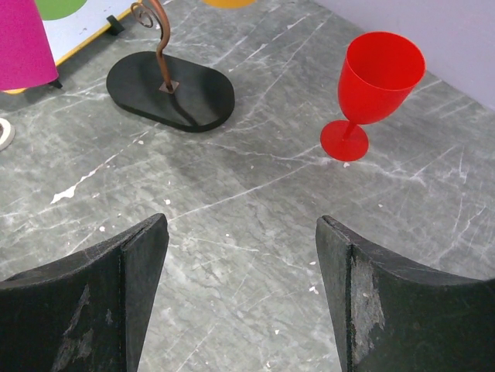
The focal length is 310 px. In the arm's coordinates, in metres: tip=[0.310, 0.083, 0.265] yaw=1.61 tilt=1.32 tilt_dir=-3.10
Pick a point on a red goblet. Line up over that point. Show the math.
Red goblet: pixel (384, 66)
Going straight down, the gripper lands at: (251, 283)
Gap right in the picture ~ 0.158 m
Gap up in the picture ~ 0.233 m
Picture right, in the arm's axes = (cos(yaw), sin(yaw)) = (cos(1.61), sin(1.61)) = (-0.039, 0.999)
Picture up, in the arm's axes = (-sin(yaw), cos(yaw)) = (-0.999, -0.039)
Move = gap right * picture right + gap up * picture up = 0.158 * (-0.039, 0.999) + 0.233 * (-0.999, -0.039) = (-0.239, 0.149) m
New position = tip + move = (0.310, 0.083) + (-0.239, 0.149) = (0.071, 0.232) m
Length of the move = sqrt((-0.239)**2 + 0.149**2) = 0.282 m
Already lined up (within 0.02 m)? 0.282 >= 0.02, so no
